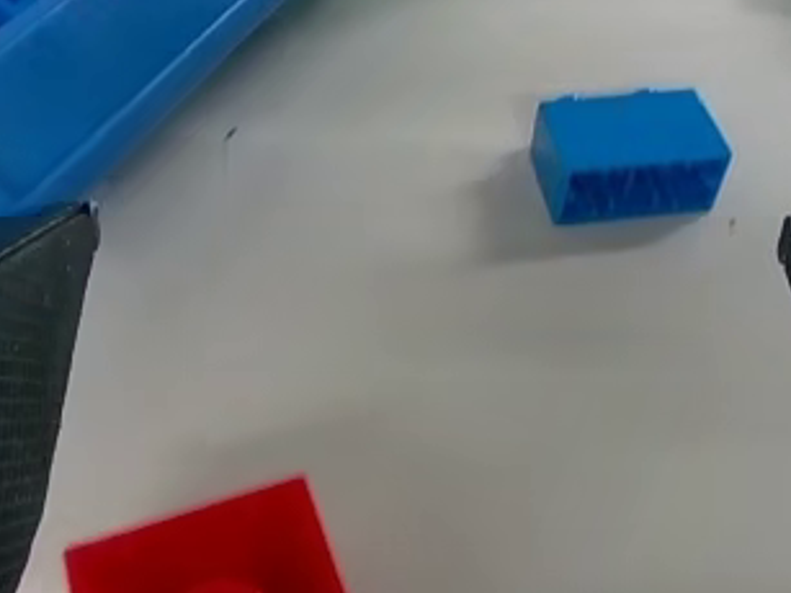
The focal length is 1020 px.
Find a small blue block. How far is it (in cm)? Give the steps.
Position in the image: (619, 155)
Edges: (534, 162), (727, 148)
Size in pixels = √((727 - 534)² + (162 - 148)²) = 194 px
Actual size ≈ 3.6 cm
Depth = focal length × actual size / size in pixels = 1020 × 3.6 / 194 = 18.9 cm
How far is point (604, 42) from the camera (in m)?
0.237
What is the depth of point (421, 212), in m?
0.200
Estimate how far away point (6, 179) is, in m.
0.160
